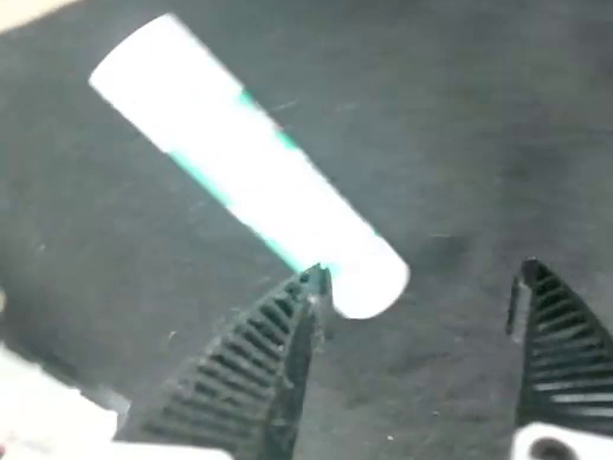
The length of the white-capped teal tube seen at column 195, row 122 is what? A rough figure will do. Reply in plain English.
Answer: I make the white-capped teal tube seen at column 195, row 122 about 10 centimetres.
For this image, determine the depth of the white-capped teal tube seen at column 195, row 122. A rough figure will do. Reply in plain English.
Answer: About 14 centimetres from the camera.
